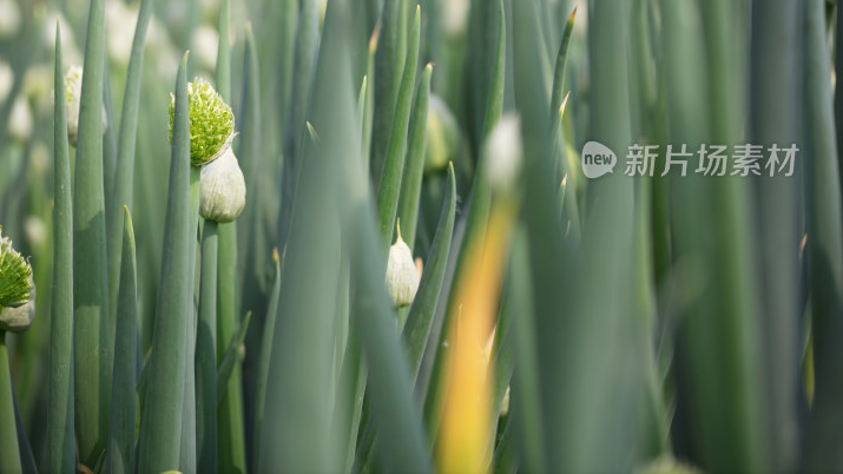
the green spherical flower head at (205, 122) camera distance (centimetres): 39.0
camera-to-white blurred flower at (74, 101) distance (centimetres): 49.6
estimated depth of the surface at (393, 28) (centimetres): 48.2
